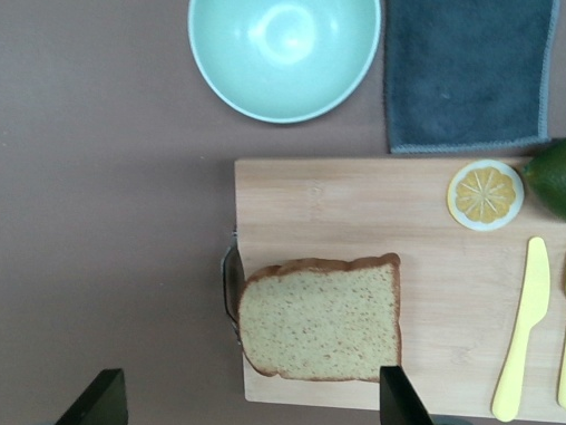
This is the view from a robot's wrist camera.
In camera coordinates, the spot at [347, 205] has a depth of 36.5 centimeters.
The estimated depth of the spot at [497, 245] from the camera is 35.6 centimeters.
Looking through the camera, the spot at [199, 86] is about 36.8 centimeters away.
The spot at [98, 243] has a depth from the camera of 41.3 centimeters.
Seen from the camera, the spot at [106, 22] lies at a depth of 36.5 centimeters.
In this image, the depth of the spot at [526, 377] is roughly 37.8 centimeters.
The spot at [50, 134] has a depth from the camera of 39.4 centimeters.
